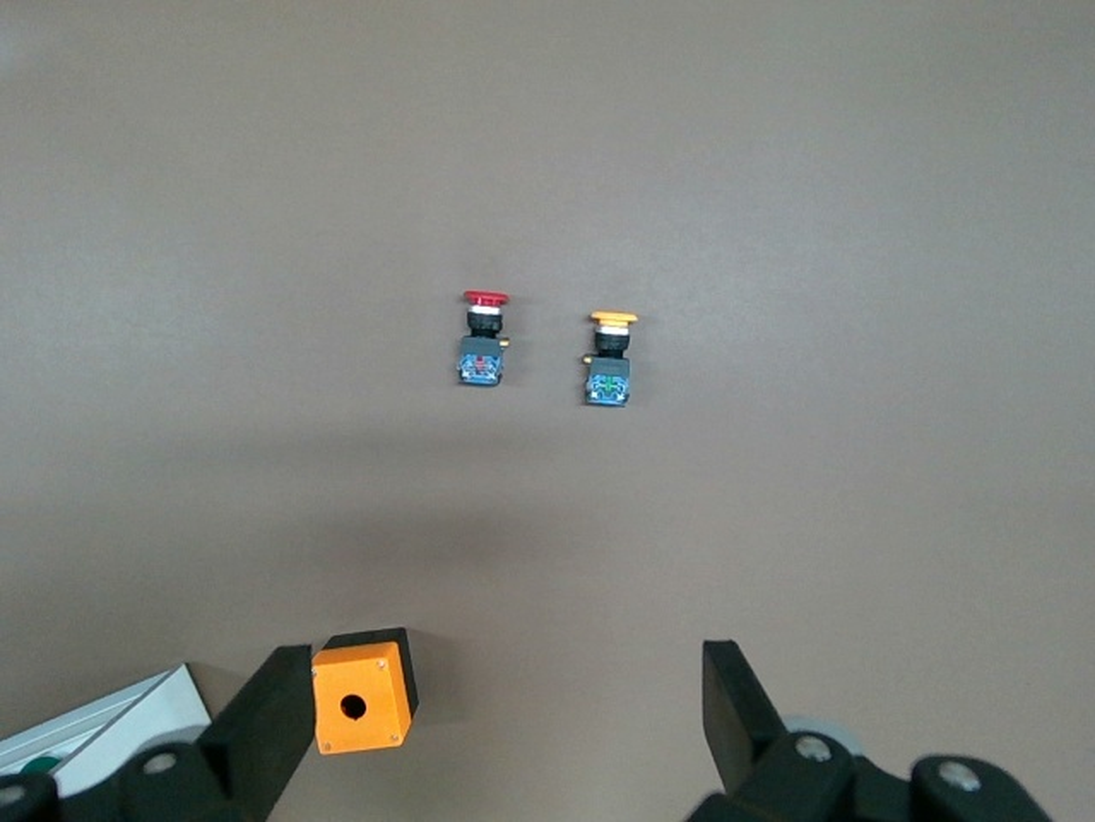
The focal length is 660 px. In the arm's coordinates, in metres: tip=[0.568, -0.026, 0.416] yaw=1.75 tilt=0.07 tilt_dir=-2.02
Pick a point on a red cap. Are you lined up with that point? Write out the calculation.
Red cap: pixel (481, 298)
Spot straight below the gripper: (561, 445)
Offset right in the image ≈ -0.063 m
Offset up in the image ≈ 0.125 m
Image right, in the arm's axes = (cos(yaw), sin(yaw)) = (cos(1.75), sin(1.75)) = (-0.178, 0.984)
Image up, in the arm's axes = (-sin(yaw), cos(yaw)) = (-0.984, -0.178)
Move = offset right × image right + offset up × image up = -0.063 × (-0.178, 0.984) + 0.125 × (-0.984, -0.178) = (-0.112, -0.084) m
Goal = tip + move = (0.568, -0.026) + (-0.112, -0.084) = (0.456, -0.110) m
Length of the move = √((-0.112)² + (-0.084)²) = 0.140 m
Lined up (within 0.02 m)? 0.140 ≥ 0.02, so no
